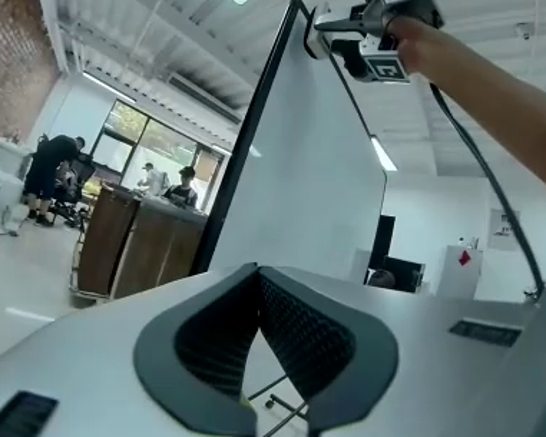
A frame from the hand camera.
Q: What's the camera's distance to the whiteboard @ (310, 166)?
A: 485 mm
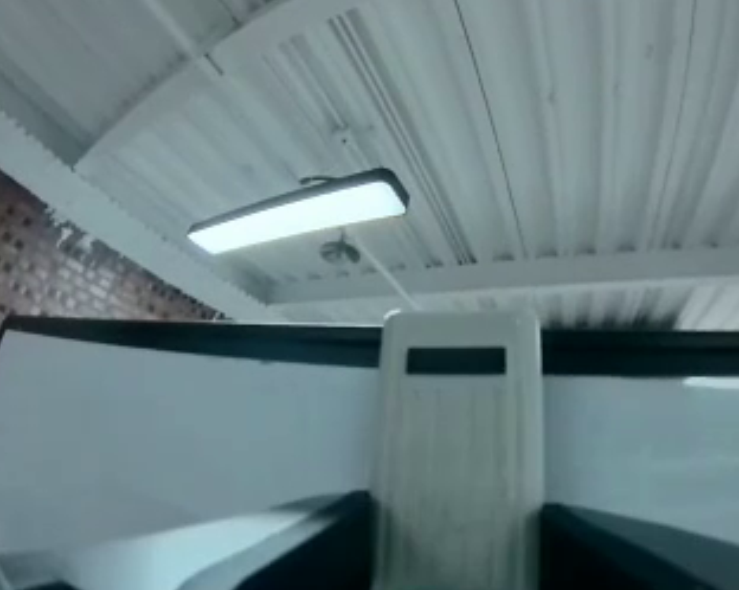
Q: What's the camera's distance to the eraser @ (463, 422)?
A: 95 mm
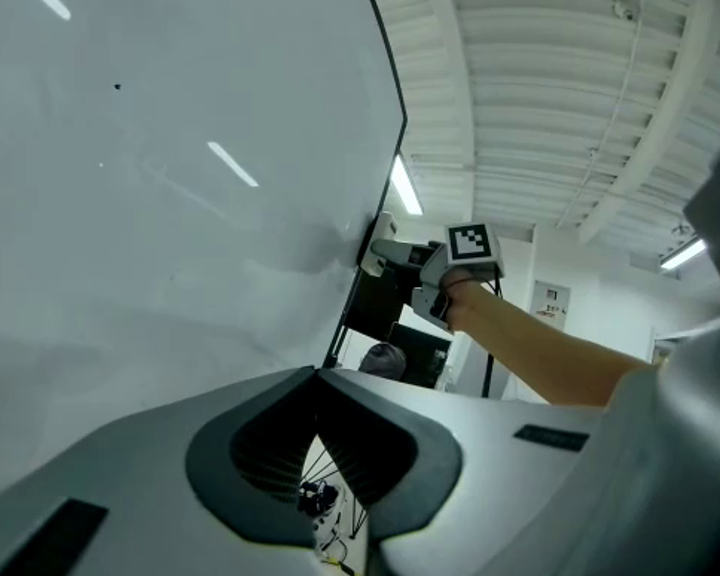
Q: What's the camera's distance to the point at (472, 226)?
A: 314 mm
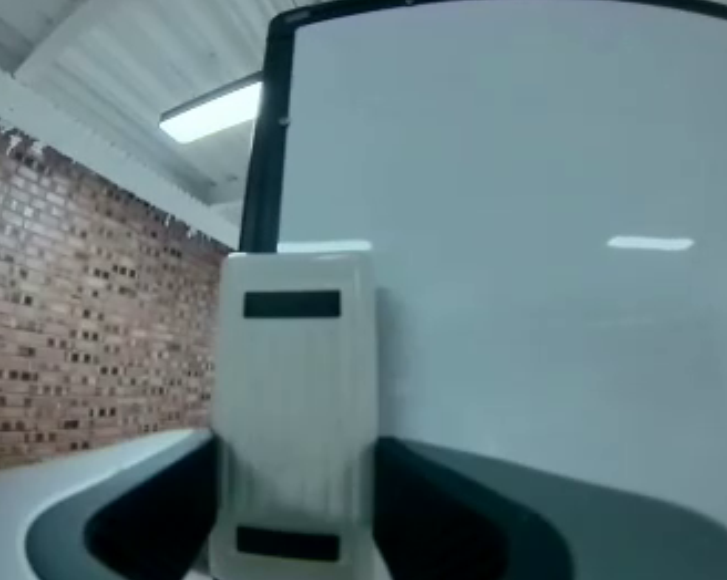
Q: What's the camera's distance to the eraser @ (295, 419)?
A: 97 mm
